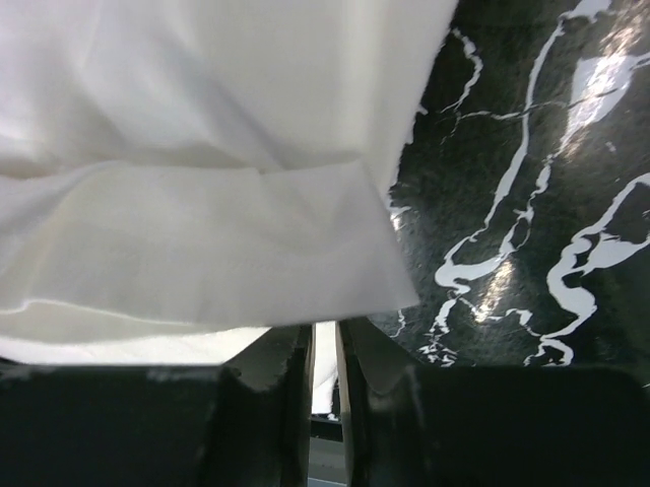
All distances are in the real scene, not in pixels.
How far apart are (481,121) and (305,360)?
0.257 ft

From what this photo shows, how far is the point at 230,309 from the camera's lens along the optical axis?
0.371 feet

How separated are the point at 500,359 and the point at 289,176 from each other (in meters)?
0.14

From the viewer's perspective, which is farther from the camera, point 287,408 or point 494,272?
point 494,272

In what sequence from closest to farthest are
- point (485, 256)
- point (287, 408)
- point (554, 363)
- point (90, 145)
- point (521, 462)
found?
1. point (521, 462)
2. point (287, 408)
3. point (90, 145)
4. point (485, 256)
5. point (554, 363)

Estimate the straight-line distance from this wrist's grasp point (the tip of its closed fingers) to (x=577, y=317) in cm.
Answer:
10.4

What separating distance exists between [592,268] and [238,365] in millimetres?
128

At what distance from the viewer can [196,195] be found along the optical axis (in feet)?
0.38

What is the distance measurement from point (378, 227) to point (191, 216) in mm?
54

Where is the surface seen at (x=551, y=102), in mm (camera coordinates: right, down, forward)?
(57, -37, 101)

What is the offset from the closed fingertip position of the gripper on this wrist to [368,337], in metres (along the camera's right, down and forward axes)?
(0.011, 0.003, -0.051)

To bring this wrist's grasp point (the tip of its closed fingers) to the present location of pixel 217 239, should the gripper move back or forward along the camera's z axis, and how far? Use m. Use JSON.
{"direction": "back", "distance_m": 0.034}

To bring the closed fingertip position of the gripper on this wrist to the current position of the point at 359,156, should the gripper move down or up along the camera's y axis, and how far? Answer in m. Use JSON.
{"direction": "up", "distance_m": 0.045}

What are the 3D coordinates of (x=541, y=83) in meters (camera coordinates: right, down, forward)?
(0.053, -0.041, 0.098)

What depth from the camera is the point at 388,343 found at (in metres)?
0.10

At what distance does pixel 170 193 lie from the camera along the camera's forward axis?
0.12 m

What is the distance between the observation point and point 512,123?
0.349 feet

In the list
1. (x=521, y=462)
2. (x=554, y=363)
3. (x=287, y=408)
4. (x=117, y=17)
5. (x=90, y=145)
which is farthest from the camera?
(x=554, y=363)

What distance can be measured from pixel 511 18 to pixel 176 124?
0.09 m

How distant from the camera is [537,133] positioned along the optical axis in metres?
0.11

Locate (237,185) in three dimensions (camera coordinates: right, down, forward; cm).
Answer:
(-2.7, -1.8, 11.6)

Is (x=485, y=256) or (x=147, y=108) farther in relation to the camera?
(x=485, y=256)

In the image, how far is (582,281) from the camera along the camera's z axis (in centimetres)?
14.5

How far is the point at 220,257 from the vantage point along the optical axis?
11.5 centimetres

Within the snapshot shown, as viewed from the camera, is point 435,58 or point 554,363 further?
point 554,363

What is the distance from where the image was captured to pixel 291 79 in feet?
0.32
